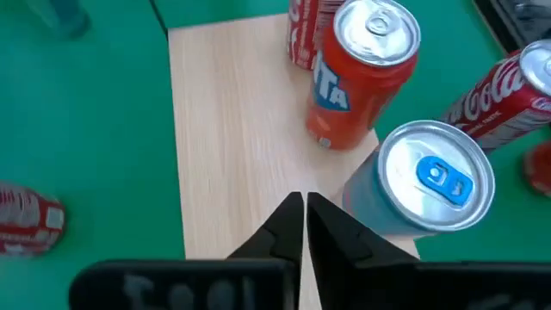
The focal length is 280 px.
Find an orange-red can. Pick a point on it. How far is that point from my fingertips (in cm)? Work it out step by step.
Where the fingertips would meet: at (306, 205), depth ≈ 10.9 cm
Orange-red can: at (366, 59), depth ≈ 16.3 cm
Ahead = object depth − fingertip depth = 16.3 − 10.9 = 5.4 cm
Right of the fingertips ≈ 4.0 cm
Down from the fingertips ≈ -7.6 cm
Straight-line distance = √(ahead² + right² + down²) = √(5.4² + 4.0² + (-7.6)²) = 10.1 cm
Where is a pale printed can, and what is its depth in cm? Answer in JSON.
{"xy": [419, 189], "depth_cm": 12.4}
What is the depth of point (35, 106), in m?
0.339
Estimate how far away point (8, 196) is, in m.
0.226
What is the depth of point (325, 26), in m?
0.243
